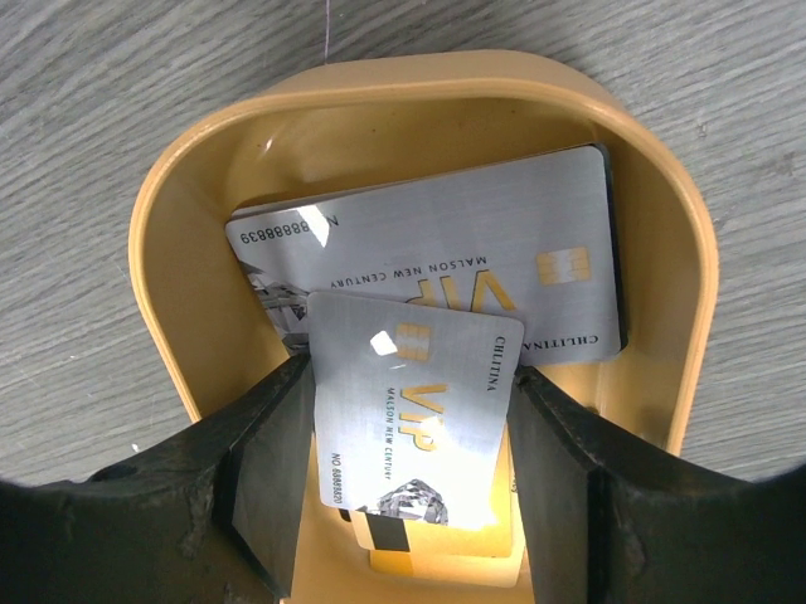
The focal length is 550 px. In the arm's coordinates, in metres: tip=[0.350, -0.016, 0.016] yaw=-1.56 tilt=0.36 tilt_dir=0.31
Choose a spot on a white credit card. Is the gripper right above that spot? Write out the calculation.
White credit card: at (413, 364)
Where the gripper would land: (413, 374)
Error right in the picture ≈ 0.002 m
Error up in the picture ≈ 0.013 m
Picture right, in the arm's axes = (cos(yaw), sin(yaw)) = (cos(-1.56), sin(-1.56)) = (0.011, -1.000)
Picture up, in the arm's axes = (-sin(yaw), cos(yaw)) = (1.000, 0.011)
Move = error right × picture right + error up × picture up = 0.002 × (0.011, -1.000) + 0.013 × (1.000, 0.011) = (0.013, -0.002) m
Goal = tip + move = (0.350, -0.016) + (0.013, -0.002) = (0.363, -0.018) m
Distance to move = √(0.013² + (-0.002)²) = 0.013 m
Lined up (within 0.02 m)? 0.013 < 0.02, so yes
